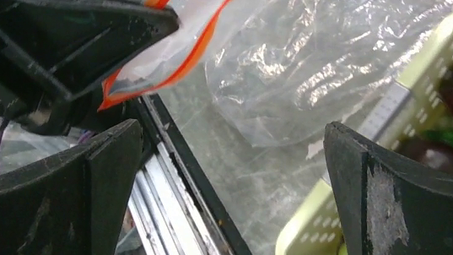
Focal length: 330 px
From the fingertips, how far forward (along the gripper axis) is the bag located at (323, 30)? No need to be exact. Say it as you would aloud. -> Seven inches.
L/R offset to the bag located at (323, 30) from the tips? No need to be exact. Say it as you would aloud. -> Three inches right.
